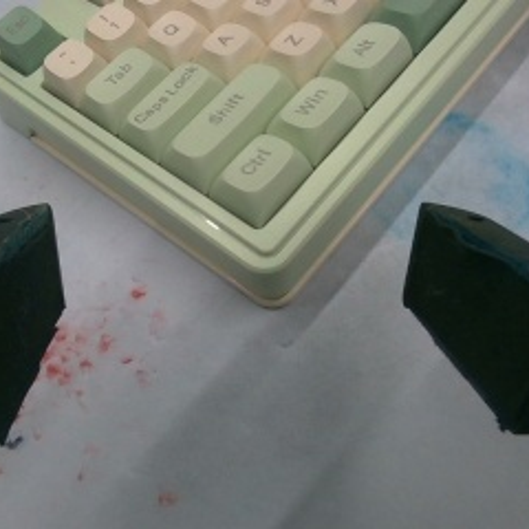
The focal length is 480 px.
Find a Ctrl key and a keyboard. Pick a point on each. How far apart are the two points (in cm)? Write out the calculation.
Ctrl key: at (270, 170), depth ≈ 12.0 cm
Keyboard: at (243, 113), depth ≈ 12.9 cm
Difference across the image ≈ 1.8 cm
Depth difference = 12.9 − 12.0 = 0.9 cm
Straight-line distance = √(difference across the image² + depth difference²) = √(1.8² + 0.9²) = 2.0 cm
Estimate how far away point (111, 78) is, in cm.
14.6
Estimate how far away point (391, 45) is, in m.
0.129
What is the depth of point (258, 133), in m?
0.133
